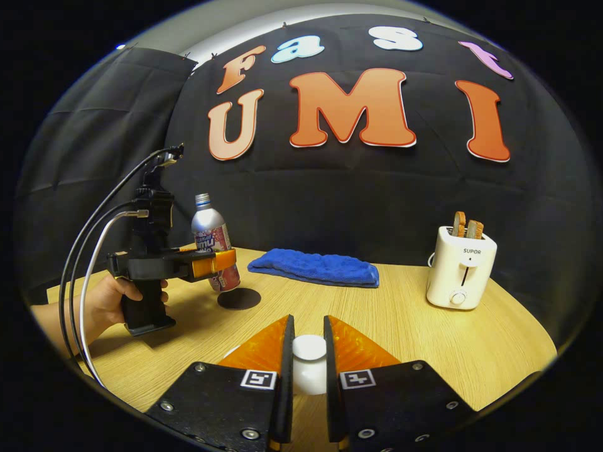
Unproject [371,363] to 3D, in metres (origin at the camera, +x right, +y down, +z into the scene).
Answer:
(0.037, 0.083, 0.079)

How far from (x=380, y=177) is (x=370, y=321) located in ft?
1.336

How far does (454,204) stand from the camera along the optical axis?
428mm

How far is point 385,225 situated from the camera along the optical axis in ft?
1.772

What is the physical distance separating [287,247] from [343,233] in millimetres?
202

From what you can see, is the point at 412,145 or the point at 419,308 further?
the point at 412,145

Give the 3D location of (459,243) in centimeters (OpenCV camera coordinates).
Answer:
(28.2, 3.4, 27.7)

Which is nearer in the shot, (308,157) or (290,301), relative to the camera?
(290,301)

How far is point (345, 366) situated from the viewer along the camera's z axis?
78mm

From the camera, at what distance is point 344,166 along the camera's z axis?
1.771 ft

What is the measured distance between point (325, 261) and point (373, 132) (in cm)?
43.9

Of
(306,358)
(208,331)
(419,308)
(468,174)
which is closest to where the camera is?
(306,358)

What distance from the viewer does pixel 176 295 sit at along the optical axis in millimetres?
381

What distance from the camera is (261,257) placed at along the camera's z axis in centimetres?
60.1

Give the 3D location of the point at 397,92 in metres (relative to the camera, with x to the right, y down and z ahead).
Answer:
(0.265, -0.430, 0.398)

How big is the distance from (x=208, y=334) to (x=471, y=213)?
26.93 inches

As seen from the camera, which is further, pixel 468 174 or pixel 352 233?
pixel 352 233

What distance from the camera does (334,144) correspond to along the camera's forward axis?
530 millimetres

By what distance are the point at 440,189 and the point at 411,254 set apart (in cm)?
23.3

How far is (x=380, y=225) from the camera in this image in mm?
546

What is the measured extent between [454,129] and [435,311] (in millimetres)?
510

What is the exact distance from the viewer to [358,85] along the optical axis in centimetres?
44.3

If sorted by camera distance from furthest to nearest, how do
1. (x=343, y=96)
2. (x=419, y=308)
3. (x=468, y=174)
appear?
(x=343, y=96), (x=468, y=174), (x=419, y=308)
